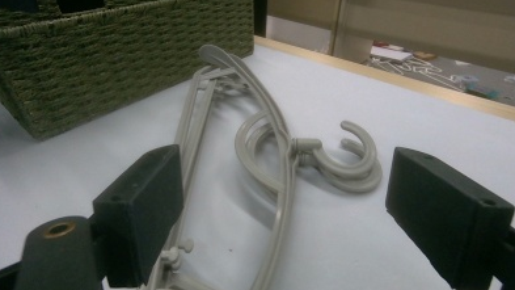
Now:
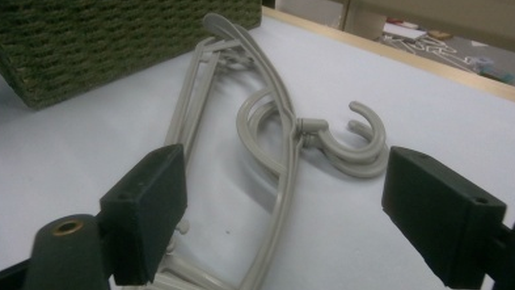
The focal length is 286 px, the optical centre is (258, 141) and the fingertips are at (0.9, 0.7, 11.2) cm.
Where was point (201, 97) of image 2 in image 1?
[200, 123]
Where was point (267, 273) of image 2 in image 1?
[271, 286]
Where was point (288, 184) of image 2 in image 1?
[287, 200]
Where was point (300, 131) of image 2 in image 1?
[296, 151]
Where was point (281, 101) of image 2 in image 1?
[276, 123]
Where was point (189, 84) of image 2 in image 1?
[188, 111]
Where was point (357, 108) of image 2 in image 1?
[347, 126]
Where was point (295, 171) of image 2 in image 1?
[292, 188]
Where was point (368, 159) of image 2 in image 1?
[362, 174]
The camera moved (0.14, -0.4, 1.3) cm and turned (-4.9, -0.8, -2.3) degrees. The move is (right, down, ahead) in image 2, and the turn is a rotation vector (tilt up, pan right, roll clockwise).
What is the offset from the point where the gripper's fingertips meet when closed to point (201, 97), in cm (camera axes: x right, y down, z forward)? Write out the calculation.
In image 1: (200, 123)
Lens distortion: small
Corrected for the turn = (200, 123) rotated by (4.9, 0.8, 2.3) degrees = (205, 96)
Disparity in x = 205 - 201 = 4 px, too small to triangulate
Estimated depth ≈ 32.1 cm
Right of the camera = (x - centre x) · depth / focal length = (201 - 258) · 32.1 / 286 = -6.4 cm
Down from the camera = (y - centre y) · depth / focal length = (97 - 141) · 32.1 / 286 = -4.9 cm
Offset = (right, down, depth) - fingertips = (-6.4, -4.9, 32.1) - (0.9, 0.7, 11.2) = (-7.3, -5.6, 20.9) cm
Between the fingers? no
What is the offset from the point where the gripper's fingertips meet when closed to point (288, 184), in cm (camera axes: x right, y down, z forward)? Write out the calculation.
In image 1: (287, 200)
Lens distortion: small
Corrected for the turn = (287, 200) rotated by (4.9, 0.8, 2.3) degrees = (289, 176)
Disparity in y = 176 - 184 = -8 px, too small to triangulate
Estimated depth ≈ 23.3 cm
Right of the camera = (x - centre x) · depth / focal length = (288 - 258) · 23.3 / 286 = 2.4 cm
Down from the camera = (y - centre y) · depth / focal length = (184 - 141) · 23.3 / 286 = 3.5 cm
Offset = (right, down, depth) - fingertips = (2.4, 3.5, 23.3) - (0.9, 0.7, 11.2) = (1.5, 2.8, 12.1) cm
Between the fingers? no
